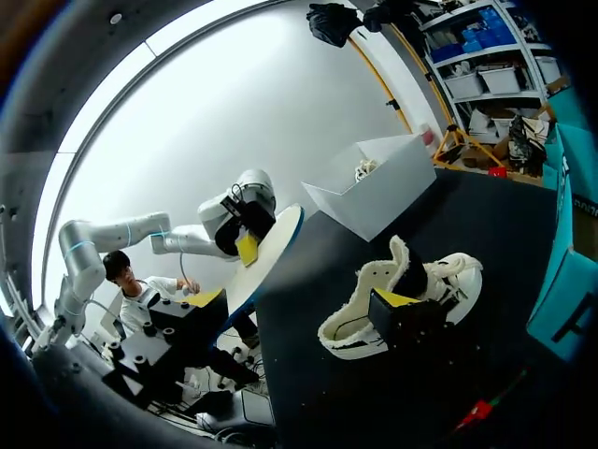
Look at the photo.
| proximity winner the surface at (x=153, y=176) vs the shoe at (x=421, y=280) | the shoe at (x=421, y=280) |
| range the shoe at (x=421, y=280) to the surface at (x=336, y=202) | 30.6 cm |
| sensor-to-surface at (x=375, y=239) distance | 44.5 cm |
